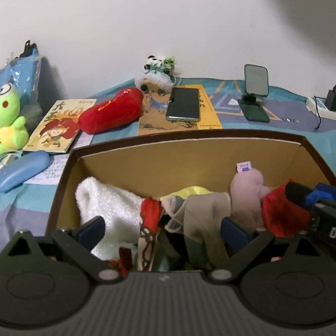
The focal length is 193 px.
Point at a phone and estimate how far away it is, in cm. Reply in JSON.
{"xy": [183, 104], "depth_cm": 43.1}
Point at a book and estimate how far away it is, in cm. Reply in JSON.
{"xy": [57, 127], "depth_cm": 40.8}
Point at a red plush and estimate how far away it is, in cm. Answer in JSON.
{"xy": [111, 111], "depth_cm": 38.3}
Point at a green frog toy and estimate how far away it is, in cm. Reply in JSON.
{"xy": [6, 119], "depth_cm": 32.9}
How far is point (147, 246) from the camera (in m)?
0.157
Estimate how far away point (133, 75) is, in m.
0.513
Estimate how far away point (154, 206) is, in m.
0.180
